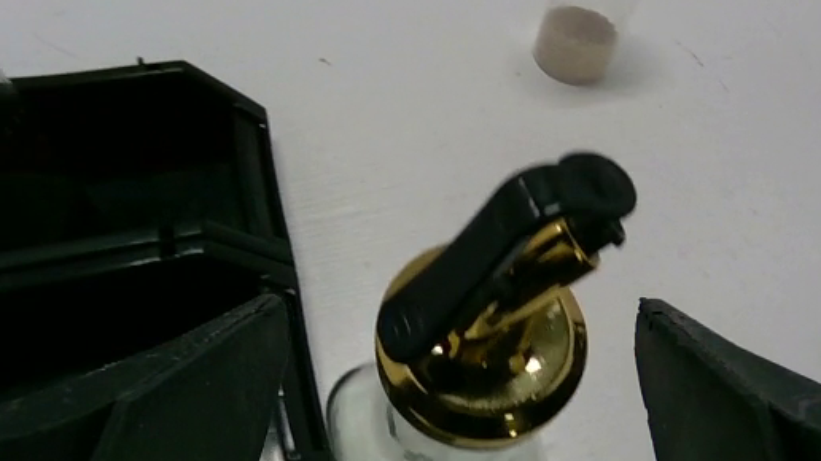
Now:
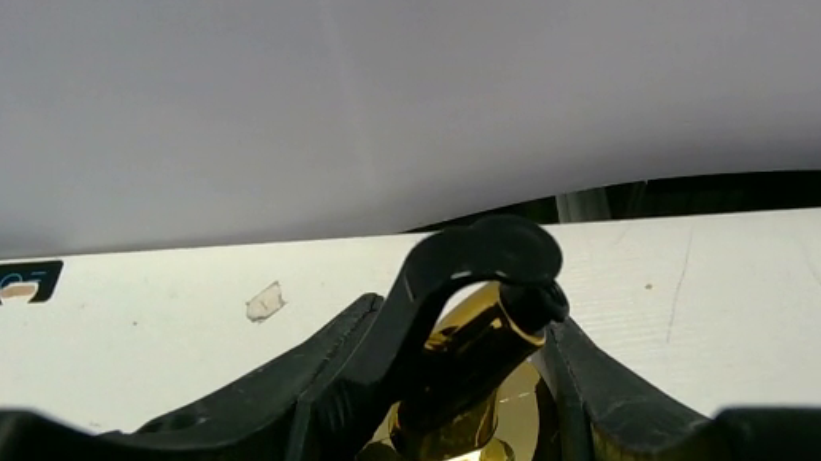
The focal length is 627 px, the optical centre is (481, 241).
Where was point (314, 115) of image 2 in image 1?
out of view
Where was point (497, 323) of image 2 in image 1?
moved
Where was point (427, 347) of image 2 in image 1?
moved
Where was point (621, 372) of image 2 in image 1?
on the gripper
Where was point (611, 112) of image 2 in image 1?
out of view
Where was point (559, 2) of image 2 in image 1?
out of view
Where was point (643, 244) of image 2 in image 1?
out of view
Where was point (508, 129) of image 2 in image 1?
out of view
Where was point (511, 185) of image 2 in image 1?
out of view
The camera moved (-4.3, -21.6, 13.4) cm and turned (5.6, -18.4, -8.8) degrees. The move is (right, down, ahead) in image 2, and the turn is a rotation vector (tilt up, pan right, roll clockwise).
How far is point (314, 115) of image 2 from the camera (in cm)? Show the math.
Same point in image 1: out of view, so can't triangulate
Estimated depth ≈ 39.0 cm
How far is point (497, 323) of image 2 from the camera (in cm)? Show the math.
Same point in image 1: it moved, so can't triangulate
Estimated depth ≈ 9.9 cm
